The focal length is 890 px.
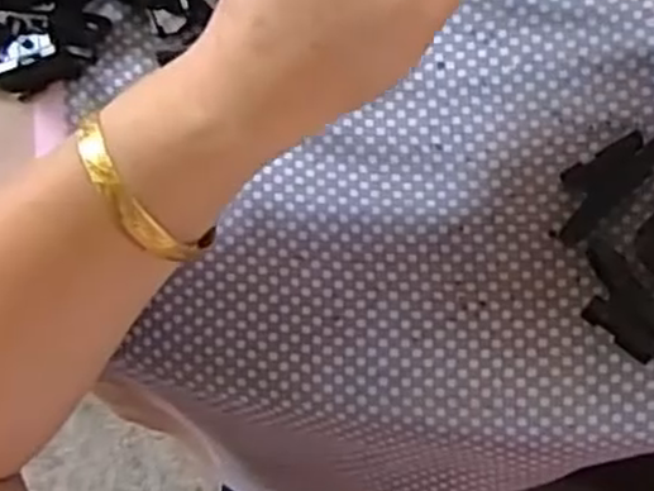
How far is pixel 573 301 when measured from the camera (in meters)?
0.297

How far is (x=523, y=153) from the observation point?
12.18 inches

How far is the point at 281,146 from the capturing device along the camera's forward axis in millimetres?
253

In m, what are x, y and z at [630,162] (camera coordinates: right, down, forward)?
(0.103, -0.028, 0.291)

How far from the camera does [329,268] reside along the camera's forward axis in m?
0.321

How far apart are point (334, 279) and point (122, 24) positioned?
0.127 metres

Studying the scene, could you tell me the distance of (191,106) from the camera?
0.247 metres

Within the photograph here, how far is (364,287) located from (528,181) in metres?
0.069

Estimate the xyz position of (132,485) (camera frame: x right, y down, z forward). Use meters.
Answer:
(-0.254, 0.319, 1.203)

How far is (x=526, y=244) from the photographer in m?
0.303

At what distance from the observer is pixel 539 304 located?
300mm

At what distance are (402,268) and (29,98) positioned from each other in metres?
0.158

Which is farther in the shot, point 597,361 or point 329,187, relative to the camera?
point 329,187

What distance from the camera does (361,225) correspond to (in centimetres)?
31.8

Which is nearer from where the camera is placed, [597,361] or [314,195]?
[597,361]

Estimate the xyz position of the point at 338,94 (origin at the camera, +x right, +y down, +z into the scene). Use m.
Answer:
(0.004, -0.040, 0.242)

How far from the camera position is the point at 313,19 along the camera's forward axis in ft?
0.740

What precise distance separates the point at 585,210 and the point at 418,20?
0.338ft

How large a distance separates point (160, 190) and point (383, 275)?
0.090 meters

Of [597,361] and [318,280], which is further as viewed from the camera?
[318,280]

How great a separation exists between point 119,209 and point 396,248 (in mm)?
97
